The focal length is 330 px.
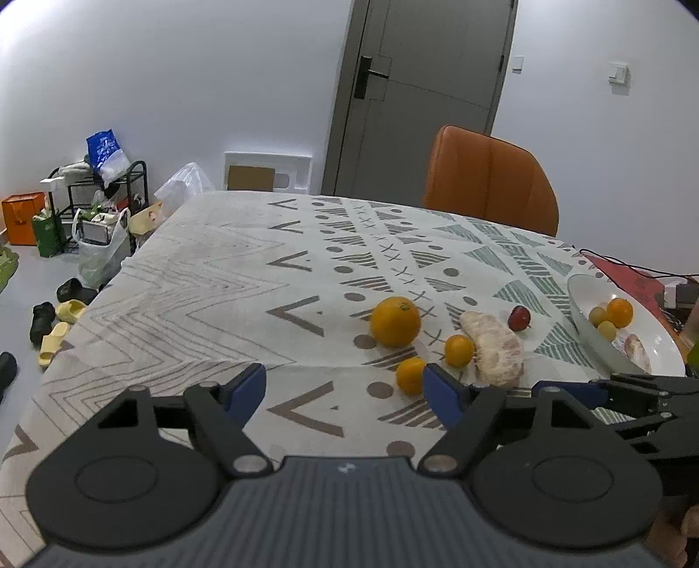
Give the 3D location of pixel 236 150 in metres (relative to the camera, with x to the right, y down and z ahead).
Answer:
(-0.564, -0.723, 1.496)

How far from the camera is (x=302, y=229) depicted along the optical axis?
386 mm

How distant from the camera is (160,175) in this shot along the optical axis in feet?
4.864

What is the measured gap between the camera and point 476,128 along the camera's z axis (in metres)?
1.552

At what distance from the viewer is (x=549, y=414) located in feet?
0.236

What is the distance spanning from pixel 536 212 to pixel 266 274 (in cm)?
83.9

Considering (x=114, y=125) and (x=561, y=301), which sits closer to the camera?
(x=561, y=301)

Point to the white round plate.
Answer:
(586,306)

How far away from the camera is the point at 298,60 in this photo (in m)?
1.278

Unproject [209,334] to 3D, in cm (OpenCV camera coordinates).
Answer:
(-9.8, 3.0, 21.7)

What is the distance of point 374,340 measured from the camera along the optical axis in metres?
0.249

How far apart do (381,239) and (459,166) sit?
0.480m

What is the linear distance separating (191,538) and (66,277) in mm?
1936

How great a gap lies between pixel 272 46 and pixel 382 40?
1.768 ft

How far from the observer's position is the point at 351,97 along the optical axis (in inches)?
55.73

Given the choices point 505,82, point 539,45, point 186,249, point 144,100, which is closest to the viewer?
point 186,249

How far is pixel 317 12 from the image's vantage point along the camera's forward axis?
1134 millimetres

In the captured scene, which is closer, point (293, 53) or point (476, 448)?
point (476, 448)
